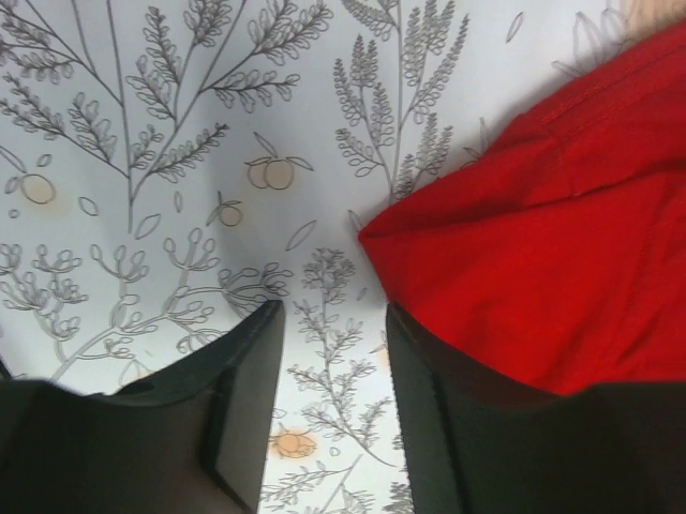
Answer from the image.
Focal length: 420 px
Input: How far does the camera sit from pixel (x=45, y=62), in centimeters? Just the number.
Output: 10.5
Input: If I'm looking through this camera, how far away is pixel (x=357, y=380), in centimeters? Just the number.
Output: 17.4
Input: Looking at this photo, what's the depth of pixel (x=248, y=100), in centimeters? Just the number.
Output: 11.4
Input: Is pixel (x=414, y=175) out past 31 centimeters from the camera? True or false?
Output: false
